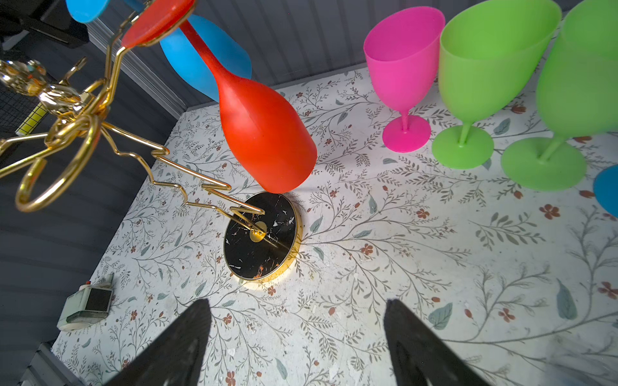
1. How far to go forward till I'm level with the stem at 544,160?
Looks like 18.8 centimetres.
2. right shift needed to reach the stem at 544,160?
yes
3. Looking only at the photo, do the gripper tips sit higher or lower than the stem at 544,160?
In the photo, the gripper tips appear lower than the stem at 544,160.
